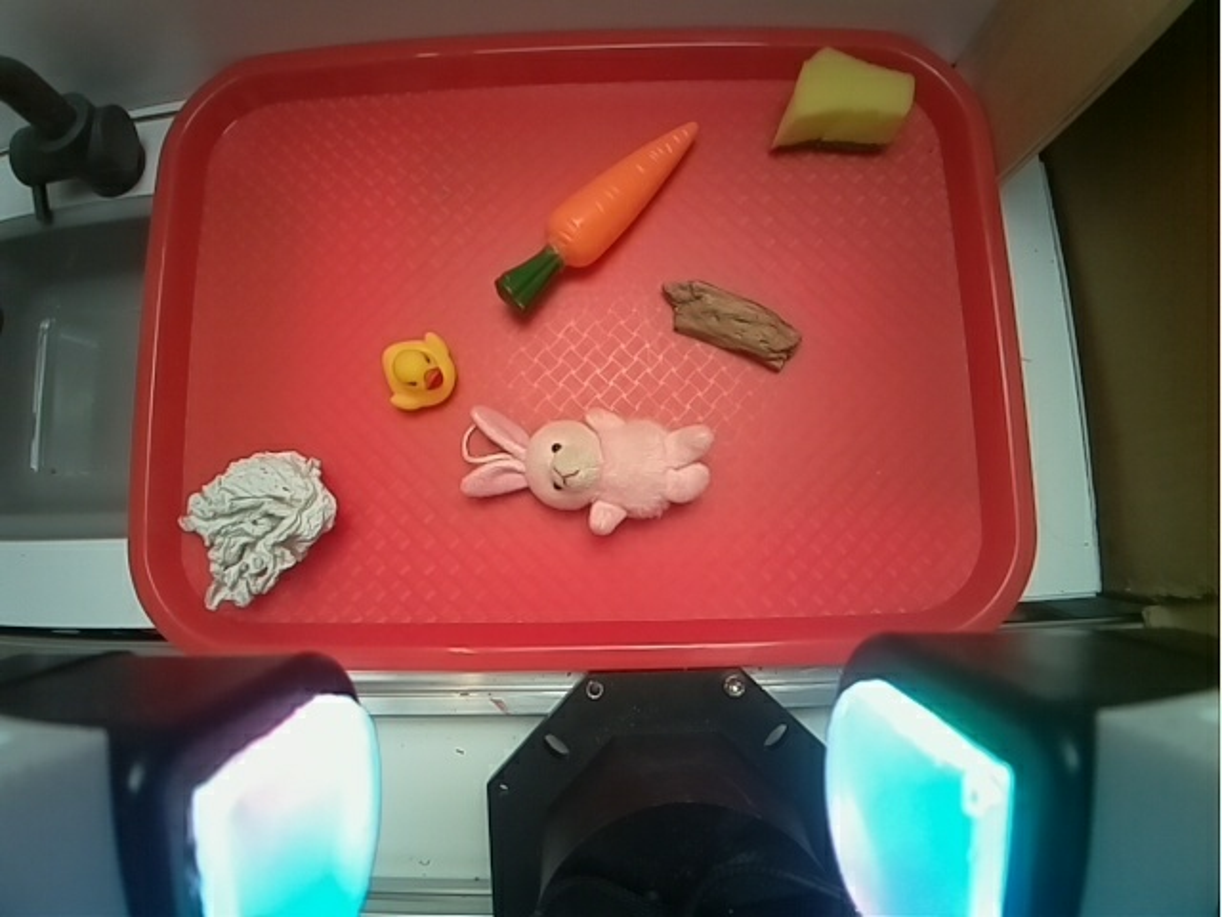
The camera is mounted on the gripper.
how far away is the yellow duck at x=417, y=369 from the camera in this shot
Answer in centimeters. Maybe 27.6 cm.
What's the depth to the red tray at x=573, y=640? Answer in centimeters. Looks like 27.7 cm.
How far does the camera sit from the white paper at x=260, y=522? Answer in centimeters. It's roughly 27.7 cm from the lens.
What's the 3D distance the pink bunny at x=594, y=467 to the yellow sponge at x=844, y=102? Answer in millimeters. Somewhere around 207 mm.
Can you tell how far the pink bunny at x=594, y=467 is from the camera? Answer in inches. 10.2 in or so.
